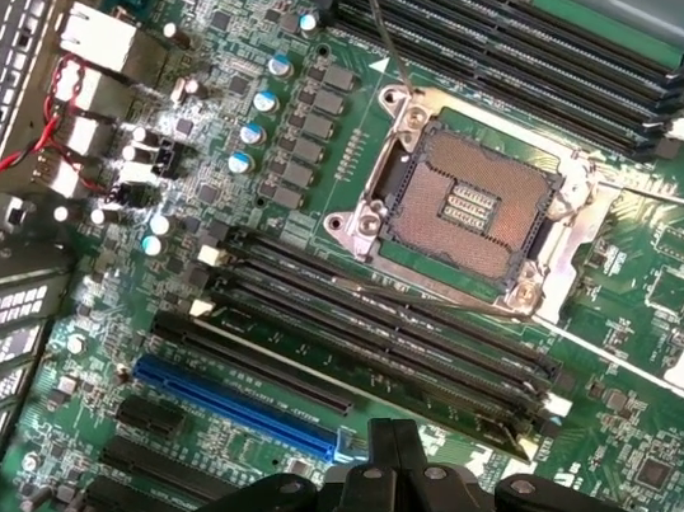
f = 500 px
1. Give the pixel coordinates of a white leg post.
not in view
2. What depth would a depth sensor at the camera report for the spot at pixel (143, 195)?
213 mm
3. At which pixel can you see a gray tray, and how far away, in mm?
no gray tray in this image
